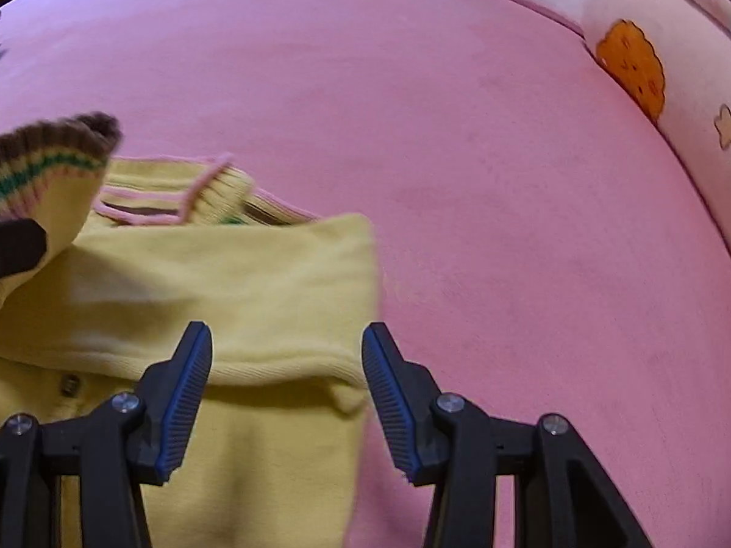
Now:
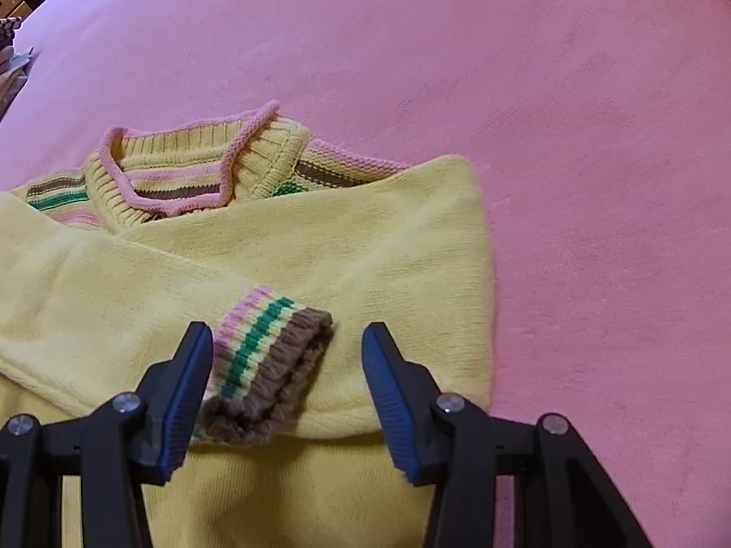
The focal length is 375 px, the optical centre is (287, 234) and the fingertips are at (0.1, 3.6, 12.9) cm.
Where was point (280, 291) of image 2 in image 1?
[222, 291]
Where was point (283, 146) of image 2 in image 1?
[234, 188]
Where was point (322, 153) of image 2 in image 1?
[261, 198]
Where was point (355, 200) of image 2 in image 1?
[285, 236]
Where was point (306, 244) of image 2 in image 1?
[245, 262]
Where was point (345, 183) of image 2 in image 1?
[276, 222]
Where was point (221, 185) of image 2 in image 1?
[180, 210]
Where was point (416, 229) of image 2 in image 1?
[327, 261]
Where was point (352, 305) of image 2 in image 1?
[278, 306]
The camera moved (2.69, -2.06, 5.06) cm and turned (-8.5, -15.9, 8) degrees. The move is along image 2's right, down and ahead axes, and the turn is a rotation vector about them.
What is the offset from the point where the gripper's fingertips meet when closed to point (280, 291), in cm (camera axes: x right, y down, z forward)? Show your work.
Same point in image 1: (222, 291)
Lens distortion: small
With the camera's turn undone = (222, 291) rotated by (8.5, 15.9, -8) degrees = (331, 236)
Shift in y = 236 - 291 = -55 px
Pixels from centre = 236 - 234 = 2 px
Depth = (focal length × move down - pixels from centre × move ahead) / shift = (375 × (-2.06) - 2 × 5.06) / (-55) = (-772.5 - 10.12) / (-55) = -782.62 / (-55) = 14.2 cm
Right of the camera = (x - centre x) × depth / focal length = (280 - 287) × 14.2 / 375 = -0.3 cm
Down from the camera = (y - centre y) × depth / focal length = (291 - 234) × 14.2 / 375 = 2.2 cm
Offset = (right, down, depth) - fingertips = (-0.3, 2.2, 14.2) - (0.1, 3.6, 12.9) = (-0.4, -1.4, 1.3) cm
Between the fingers? no
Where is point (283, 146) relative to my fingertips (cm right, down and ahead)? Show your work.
Same point in image 1: (234, 188)
Lens distortion: small
With the camera's turn undone = (234, 188) rotated by (8.5, 15.9, -8) degrees = (328, 131)
Shift in x = 328 - 283 = 45 px
Pixels from centre = 328 - 287 = 41 px
Depth = (focal length × move right - pixels from centre × move ahead) / shift = (375 × 2.69 - 41 × 5.06) / 45 = (1008.75 - 207.46) / 45 = 801.29 / 45 = 17.8 cm
Right of the camera = (x - centre x) × depth / focal length = (283 - 287) × 17.8 / 375 = -0.2 cm
Down from the camera = (y - centre y) × depth / focal length = (146 - 234) × 17.8 / 375 = -4.2 cm
Offset = (right, down, depth) - fingertips = (-0.2, -4.2, 17.8) - (0.1, 3.6, 12.9) = (-0.3, -7.8, 4.9) cm
Between the fingers? no
